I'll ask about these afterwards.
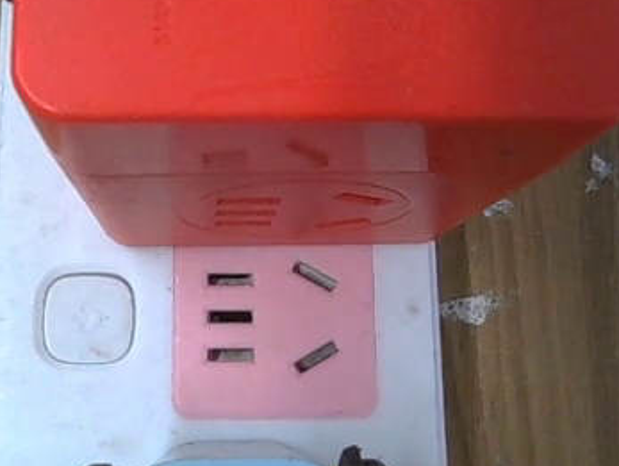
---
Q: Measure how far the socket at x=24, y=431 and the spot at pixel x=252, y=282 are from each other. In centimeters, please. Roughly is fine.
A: Around 5 cm, point to point.
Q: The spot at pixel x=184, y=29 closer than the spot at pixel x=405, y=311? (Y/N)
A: Y
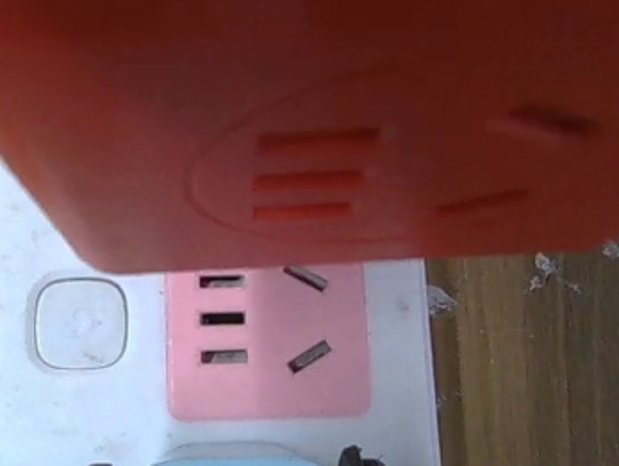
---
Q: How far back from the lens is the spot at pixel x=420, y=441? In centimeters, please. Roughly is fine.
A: Somewhere near 12 cm.
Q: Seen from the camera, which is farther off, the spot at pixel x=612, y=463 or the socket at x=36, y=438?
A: It would be the spot at pixel x=612, y=463.
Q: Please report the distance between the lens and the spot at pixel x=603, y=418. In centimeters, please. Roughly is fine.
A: Around 15 cm.
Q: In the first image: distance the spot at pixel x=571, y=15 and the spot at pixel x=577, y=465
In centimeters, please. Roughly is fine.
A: Approximately 11 cm.
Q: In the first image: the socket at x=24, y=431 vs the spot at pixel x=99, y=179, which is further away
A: Looks like the socket at x=24, y=431.
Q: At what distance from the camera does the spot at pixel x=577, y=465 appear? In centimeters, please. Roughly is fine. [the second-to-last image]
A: That's 15 cm.
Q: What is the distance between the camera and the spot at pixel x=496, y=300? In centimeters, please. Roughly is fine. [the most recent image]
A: It's about 16 cm away.
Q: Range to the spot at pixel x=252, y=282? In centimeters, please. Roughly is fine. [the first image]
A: 12 cm from the camera.
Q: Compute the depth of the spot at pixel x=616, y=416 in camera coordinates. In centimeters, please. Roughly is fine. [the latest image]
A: Estimated at 15 cm.
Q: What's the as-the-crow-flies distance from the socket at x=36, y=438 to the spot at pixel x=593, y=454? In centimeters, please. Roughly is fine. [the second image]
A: Around 11 cm.
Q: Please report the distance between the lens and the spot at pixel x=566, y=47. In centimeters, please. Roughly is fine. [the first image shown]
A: Estimated at 7 cm.
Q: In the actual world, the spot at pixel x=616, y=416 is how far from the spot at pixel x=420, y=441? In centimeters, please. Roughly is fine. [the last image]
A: The distance is about 6 cm.
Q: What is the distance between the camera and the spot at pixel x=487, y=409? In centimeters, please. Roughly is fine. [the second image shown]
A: It's 15 cm away.
